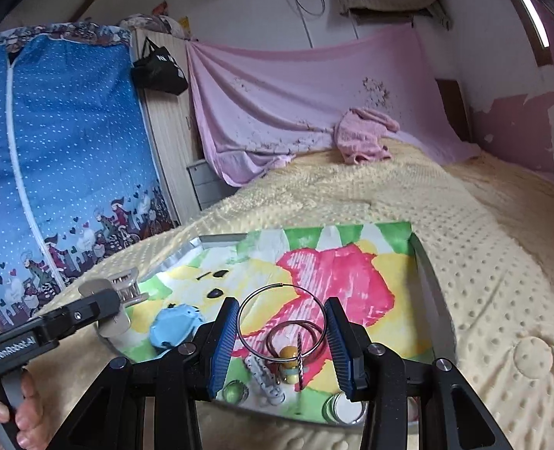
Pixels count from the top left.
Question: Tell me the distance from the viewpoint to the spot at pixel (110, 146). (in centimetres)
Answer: roughly 83.7 cm

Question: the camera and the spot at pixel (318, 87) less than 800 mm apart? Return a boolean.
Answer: false

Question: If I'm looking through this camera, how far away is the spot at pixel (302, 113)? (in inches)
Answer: roughly 53.7 in

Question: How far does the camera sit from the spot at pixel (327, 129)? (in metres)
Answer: roughly 1.243 m

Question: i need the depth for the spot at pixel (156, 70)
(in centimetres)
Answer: roughly 92.8 cm

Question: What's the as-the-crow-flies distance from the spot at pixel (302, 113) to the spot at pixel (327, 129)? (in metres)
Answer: roughly 0.236 m

